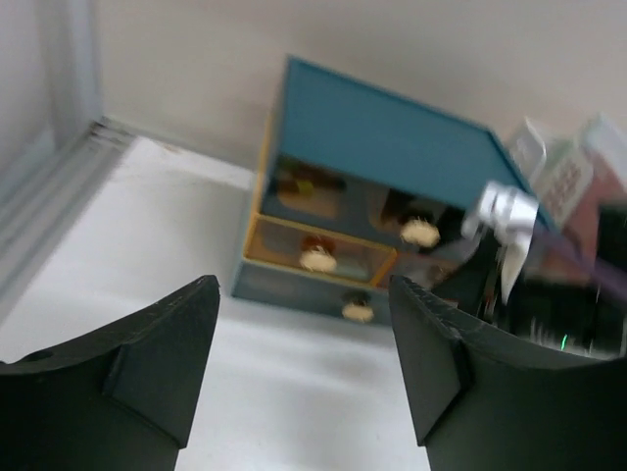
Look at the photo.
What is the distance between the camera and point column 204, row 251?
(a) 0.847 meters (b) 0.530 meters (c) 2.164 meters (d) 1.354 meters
b
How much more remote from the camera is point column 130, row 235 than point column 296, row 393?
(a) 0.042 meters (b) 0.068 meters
b
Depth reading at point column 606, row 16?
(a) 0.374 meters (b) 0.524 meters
b
